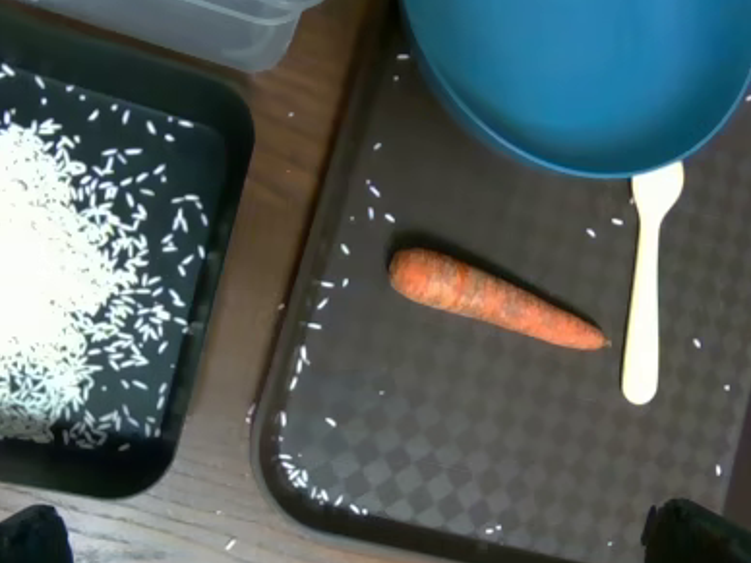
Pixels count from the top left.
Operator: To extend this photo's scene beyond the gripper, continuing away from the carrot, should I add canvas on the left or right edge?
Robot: left
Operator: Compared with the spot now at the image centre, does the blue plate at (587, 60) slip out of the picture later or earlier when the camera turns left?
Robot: earlier
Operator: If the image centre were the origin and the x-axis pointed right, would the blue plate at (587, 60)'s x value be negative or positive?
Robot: positive
